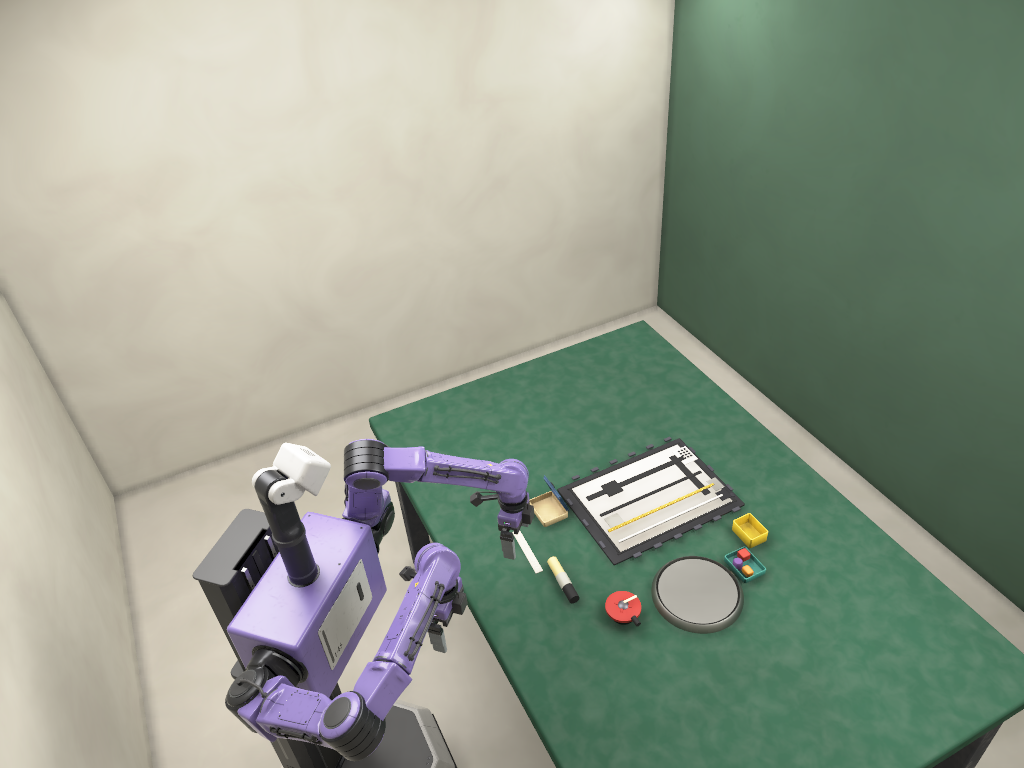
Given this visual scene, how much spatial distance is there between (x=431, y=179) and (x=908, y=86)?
180.5cm

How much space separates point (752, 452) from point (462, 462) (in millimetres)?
1110

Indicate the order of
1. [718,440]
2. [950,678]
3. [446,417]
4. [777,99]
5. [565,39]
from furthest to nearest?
1. [565,39]
2. [777,99]
3. [446,417]
4. [718,440]
5. [950,678]

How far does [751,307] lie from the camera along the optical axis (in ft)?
12.077

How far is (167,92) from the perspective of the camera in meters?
2.777

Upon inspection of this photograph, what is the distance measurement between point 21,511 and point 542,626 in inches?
57.34

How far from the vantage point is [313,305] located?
137.34 inches

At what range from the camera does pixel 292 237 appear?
327.4 cm

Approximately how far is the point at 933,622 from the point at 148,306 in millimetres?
2861

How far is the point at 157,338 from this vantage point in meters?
3.253

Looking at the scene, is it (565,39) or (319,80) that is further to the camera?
(565,39)

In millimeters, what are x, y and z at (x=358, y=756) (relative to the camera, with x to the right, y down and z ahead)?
(-262, 637, 1385)

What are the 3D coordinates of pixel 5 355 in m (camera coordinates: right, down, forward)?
(-1.650, -0.093, 2.641)

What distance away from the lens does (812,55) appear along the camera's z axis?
2.876 meters

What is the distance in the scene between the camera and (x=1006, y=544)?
2812 millimetres

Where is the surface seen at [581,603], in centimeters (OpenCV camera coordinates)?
(18.0, 56.9, 210.1)

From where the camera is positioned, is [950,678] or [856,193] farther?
[856,193]

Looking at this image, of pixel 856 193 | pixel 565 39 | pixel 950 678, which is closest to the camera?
pixel 950 678

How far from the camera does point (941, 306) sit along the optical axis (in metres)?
2.729

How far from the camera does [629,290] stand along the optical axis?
428.8 centimetres

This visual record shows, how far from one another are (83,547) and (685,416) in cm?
206.4

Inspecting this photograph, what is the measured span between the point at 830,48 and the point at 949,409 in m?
1.321

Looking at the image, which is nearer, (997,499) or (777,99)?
(997,499)
